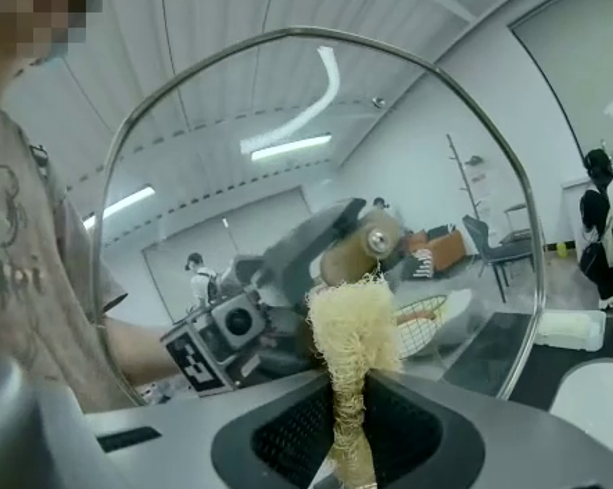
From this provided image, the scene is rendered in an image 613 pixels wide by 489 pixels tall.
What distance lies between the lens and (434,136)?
2.472m

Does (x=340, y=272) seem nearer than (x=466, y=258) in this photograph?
Yes

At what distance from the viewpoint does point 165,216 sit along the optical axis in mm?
3976

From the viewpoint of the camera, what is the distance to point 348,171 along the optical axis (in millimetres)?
4549

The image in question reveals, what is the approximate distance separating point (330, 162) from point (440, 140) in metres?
2.731

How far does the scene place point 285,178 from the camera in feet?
15.164

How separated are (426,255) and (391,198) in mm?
1484

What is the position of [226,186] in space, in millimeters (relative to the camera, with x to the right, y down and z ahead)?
(-1557, -1129, 4071)

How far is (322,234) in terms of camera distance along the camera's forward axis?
0.148 metres

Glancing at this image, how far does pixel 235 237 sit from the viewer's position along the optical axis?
4365mm

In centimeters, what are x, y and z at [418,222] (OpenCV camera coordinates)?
(189.0, -42.0, 326.2)

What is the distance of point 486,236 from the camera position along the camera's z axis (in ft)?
4.808

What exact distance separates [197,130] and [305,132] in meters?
1.676

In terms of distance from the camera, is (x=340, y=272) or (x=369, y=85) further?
(x=369, y=85)

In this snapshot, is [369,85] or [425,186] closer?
[369,85]

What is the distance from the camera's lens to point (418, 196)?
10.142 feet

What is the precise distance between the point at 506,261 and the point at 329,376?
191.7 centimetres

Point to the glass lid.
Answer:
(190, 155)
